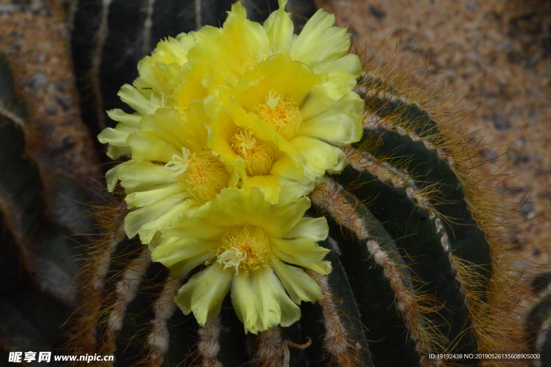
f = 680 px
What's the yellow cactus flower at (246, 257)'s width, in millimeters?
51
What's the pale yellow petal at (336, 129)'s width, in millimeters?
9
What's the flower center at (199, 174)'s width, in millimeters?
18
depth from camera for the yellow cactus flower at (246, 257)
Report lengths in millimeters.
201
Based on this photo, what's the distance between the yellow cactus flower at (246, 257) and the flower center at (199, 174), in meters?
0.029
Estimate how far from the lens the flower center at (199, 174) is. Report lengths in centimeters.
20.6
